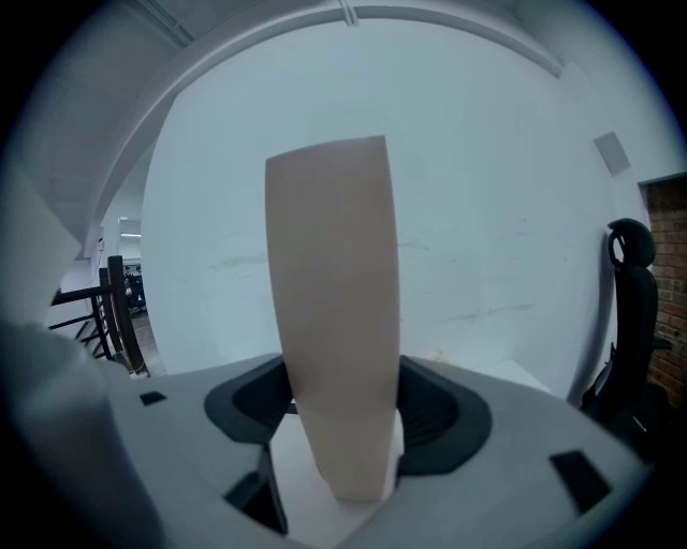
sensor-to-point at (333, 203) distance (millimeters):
73
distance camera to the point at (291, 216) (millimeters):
75
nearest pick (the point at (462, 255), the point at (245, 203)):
point at (462, 255)
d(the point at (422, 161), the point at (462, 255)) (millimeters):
210
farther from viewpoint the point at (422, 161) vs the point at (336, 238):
point at (422, 161)
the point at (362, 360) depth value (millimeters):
82
